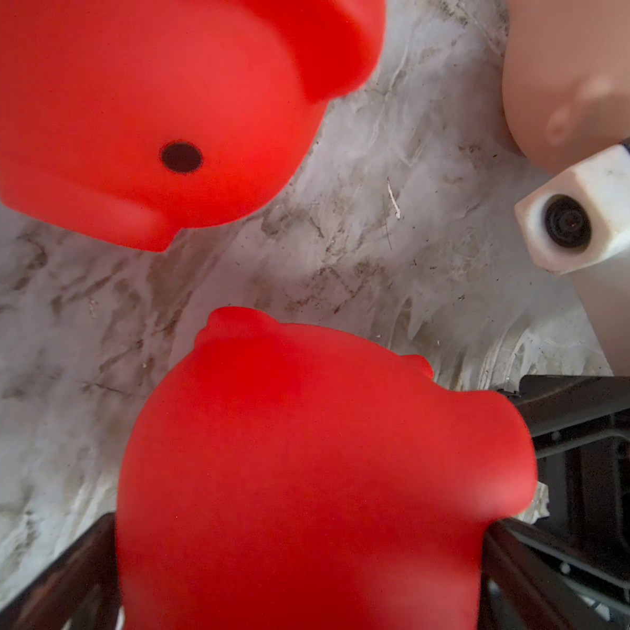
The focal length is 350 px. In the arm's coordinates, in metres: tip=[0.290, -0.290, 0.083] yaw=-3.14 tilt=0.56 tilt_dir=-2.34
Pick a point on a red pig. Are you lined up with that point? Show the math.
Red pig: at (319, 447)
Going straight down, the gripper lands at: (298, 527)
Gap right in the image ≈ -0.004 m
Gap up in the image ≈ 0.028 m
Image right, in the arm's axes = (cos(yaw), sin(yaw)) = (cos(-3.14), sin(-3.14)) = (-1.000, -0.002)
Image up, in the arm's axes = (-sin(yaw), cos(yaw)) = (0.002, -1.000)
Move = gap right * image right + gap up * image up = -0.004 * (-1.000, -0.002) + 0.028 * (0.002, -1.000) = (0.004, -0.028) m
Target = tip + move = (0.290, -0.290) + (0.004, -0.028) = (0.294, -0.318) m
Distance to move = sqrt(0.004^2 + (-0.028)^2) = 0.028 m
Lined up (within 0.02 m)? 0.028 >= 0.02, so no
